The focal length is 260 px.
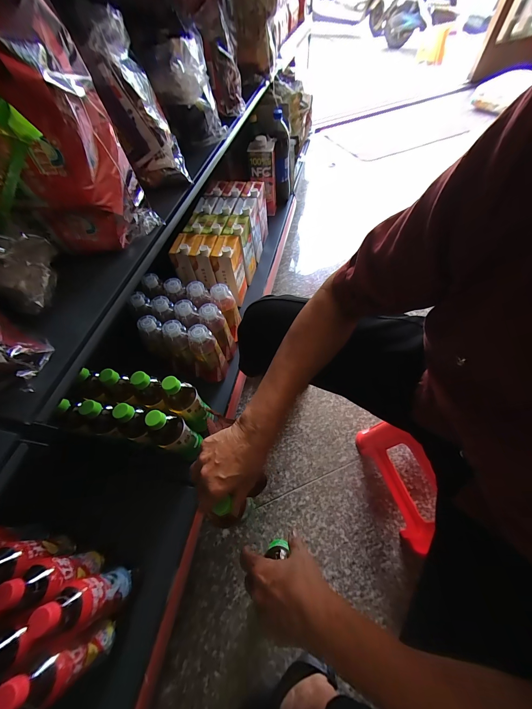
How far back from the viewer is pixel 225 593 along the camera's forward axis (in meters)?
0.63

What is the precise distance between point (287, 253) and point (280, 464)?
954mm

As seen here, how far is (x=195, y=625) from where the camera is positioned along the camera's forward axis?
1.977 feet

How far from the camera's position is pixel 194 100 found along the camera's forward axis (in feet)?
1.66

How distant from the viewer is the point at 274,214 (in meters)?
1.19

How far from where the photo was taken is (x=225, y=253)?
727 millimetres

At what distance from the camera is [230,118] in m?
0.65

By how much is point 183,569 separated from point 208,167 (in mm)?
801

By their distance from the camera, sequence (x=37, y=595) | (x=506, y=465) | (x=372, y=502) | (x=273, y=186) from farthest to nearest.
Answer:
(x=273, y=186) → (x=372, y=502) → (x=37, y=595) → (x=506, y=465)

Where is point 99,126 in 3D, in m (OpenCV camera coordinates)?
(-0.206, -0.282, 0.325)

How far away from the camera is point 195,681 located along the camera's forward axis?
56.2 centimetres

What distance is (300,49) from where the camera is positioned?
57.66 inches

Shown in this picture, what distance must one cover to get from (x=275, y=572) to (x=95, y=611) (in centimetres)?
31.7

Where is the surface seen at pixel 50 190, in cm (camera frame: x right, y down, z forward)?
(-25.0, -19.1, 30.6)

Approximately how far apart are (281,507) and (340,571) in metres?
0.19

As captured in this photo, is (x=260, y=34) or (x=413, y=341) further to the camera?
(x=260, y=34)

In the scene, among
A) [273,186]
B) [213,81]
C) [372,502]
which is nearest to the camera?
[213,81]

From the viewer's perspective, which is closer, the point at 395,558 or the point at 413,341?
the point at 413,341

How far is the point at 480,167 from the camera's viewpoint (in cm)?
17.7

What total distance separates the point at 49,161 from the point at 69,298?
0.16 meters

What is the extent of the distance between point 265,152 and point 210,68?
496 mm

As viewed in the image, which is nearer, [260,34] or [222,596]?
[222,596]

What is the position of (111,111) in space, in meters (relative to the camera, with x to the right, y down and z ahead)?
(-0.230, -0.361, 0.391)
